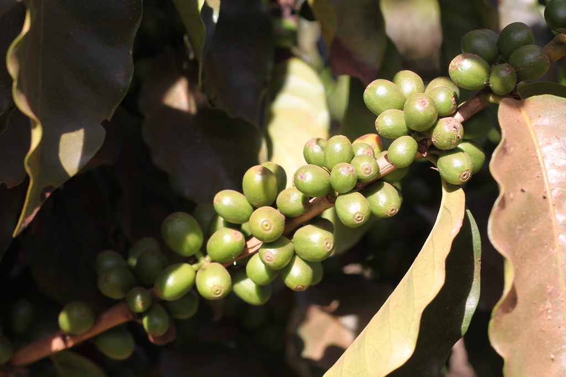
open gripper how much for the green coffee cherry at (182, 233) (cm)? Use a full sentence. Measured across, the green coffee cherry at (182, 233) comes to 1.2 cm.
From this vantage point, how far off is the green coffee cherry at (182, 233) (cm)? Use a full sentence. The green coffee cherry at (182, 233) lies at roughly 27.4 cm from the camera.
Depth to the glossy leaf at (194, 133), please. Use cm. Use a full sentence. The glossy leaf at (194, 133) has a depth from the camera of 32.7 cm.
